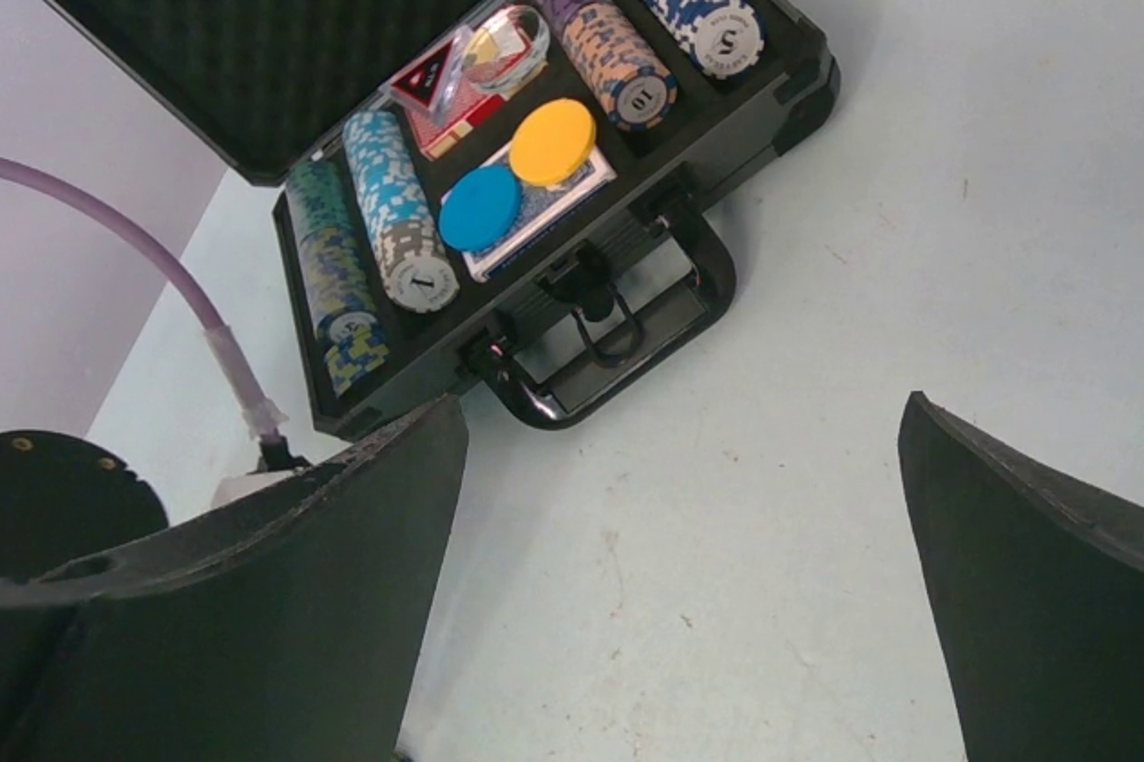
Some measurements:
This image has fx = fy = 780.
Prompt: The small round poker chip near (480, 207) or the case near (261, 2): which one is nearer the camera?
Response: the small round poker chip

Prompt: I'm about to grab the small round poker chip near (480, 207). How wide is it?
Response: around 5.0cm

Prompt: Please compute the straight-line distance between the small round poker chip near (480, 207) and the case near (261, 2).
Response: around 22.0cm

